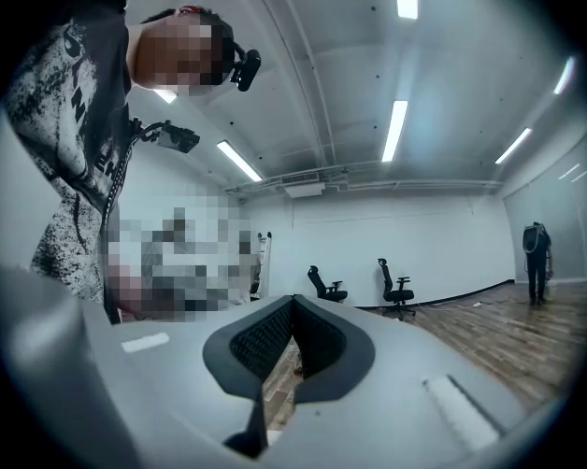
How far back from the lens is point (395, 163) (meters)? 2.587
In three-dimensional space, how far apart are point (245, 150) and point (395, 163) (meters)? 3.407
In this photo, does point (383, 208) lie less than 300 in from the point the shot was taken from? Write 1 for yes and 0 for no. 1
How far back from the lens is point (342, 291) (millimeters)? 2923
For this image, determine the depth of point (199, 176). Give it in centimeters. 292.3
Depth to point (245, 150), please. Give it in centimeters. 266.5
